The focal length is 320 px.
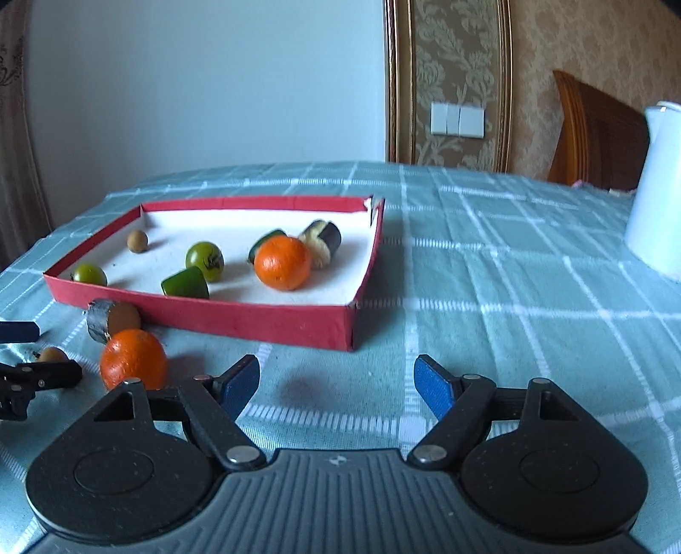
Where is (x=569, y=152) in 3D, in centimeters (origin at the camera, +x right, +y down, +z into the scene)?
(76.9, -43.5, 78.6)

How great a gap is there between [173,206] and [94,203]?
2.682 ft

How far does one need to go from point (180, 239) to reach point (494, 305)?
0.325 meters

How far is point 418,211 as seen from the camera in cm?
39.0

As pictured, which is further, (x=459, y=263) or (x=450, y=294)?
(x=459, y=263)

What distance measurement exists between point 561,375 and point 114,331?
29.5 cm

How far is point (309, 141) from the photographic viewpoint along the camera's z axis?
854 millimetres

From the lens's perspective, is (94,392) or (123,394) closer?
(123,394)

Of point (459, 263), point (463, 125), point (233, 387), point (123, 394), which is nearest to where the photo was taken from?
point (123, 394)

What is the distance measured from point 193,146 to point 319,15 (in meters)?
0.531

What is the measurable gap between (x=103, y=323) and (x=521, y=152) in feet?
3.820

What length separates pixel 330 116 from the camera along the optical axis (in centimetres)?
82.2

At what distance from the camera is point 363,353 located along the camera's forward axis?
0.190 metres

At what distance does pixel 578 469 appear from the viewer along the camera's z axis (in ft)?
0.135

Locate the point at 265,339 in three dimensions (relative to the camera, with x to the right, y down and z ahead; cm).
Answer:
(-4.5, 3.4, 19.4)

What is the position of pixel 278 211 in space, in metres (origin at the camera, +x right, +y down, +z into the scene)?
(-0.066, -0.081, 0.345)

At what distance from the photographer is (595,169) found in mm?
792

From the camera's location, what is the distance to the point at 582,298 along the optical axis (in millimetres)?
223

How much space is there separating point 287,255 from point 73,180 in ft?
3.611

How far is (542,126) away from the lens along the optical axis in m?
0.843

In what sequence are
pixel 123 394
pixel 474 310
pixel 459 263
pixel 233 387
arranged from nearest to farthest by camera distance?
pixel 123 394
pixel 233 387
pixel 474 310
pixel 459 263

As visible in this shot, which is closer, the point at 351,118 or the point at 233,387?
the point at 233,387

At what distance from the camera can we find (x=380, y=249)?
0.303 meters
